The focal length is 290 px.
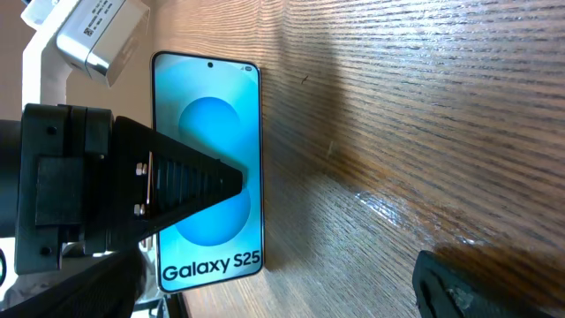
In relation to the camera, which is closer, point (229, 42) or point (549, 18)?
point (549, 18)

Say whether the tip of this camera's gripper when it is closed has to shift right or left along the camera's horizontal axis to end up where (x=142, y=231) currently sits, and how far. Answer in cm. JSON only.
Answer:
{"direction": "left", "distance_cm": 6.7}

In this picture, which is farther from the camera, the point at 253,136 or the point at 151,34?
the point at 151,34

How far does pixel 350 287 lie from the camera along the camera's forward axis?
12.7cm

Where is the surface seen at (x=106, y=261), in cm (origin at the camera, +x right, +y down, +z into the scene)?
(-4.8, 2.9, 7.9)

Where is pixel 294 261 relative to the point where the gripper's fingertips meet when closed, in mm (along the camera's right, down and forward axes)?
(9, 26, 73)

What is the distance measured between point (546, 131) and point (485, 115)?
0.046 ft

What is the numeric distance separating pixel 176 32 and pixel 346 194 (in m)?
0.424

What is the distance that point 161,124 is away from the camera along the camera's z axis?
0.161 meters

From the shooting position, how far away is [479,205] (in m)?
0.081

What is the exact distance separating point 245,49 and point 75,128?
0.442ft

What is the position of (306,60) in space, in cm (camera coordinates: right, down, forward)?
(1.4, -5.1, 15.0)

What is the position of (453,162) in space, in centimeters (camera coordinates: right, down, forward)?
(5.3, 0.1, 8.7)

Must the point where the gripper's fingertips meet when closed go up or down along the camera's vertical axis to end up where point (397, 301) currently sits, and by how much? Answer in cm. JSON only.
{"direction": "down", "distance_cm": 1.9}

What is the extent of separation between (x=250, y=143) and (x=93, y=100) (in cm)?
67.6

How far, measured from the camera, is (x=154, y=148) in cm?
14.2

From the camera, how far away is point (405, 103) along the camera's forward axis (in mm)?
100

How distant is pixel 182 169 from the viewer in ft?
0.501

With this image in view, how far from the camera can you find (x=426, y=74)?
9.3 centimetres

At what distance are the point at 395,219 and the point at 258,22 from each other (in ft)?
0.523

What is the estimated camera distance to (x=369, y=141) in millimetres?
115

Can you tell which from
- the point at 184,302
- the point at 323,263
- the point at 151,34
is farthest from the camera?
the point at 151,34

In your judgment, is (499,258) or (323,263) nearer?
(499,258)

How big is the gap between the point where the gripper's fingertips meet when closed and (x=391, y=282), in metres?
0.046

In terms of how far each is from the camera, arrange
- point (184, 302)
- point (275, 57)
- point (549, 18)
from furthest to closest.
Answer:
point (184, 302), point (275, 57), point (549, 18)

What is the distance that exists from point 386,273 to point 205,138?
0.122m

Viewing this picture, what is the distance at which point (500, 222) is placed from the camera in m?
0.076
